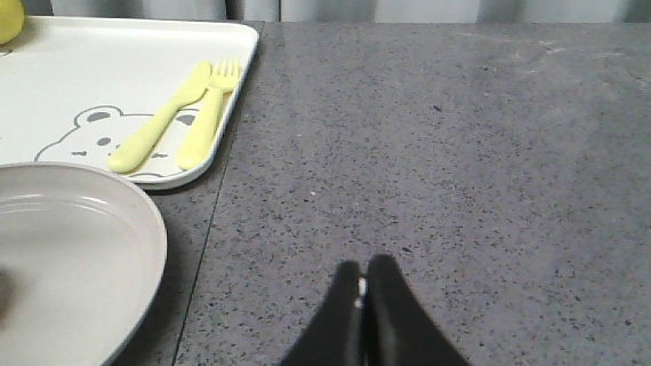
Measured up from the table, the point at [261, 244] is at 0.0 cm.
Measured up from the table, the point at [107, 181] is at 2.4 cm.
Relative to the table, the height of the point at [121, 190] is 2.4 cm.
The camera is 24.9 cm above the table.
